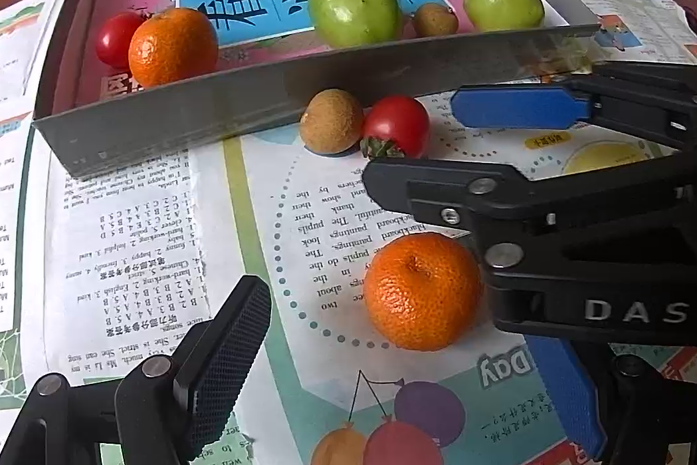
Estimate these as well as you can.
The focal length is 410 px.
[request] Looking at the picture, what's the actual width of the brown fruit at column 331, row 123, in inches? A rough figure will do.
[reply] That'd be about 1 inch.
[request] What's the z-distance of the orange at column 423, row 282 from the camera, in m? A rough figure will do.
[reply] Looks like 0.12 meters.
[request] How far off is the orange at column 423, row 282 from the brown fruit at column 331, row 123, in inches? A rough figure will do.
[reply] Around 3 inches.
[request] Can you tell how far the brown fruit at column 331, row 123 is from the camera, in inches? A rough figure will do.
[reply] About 6 inches from the camera.
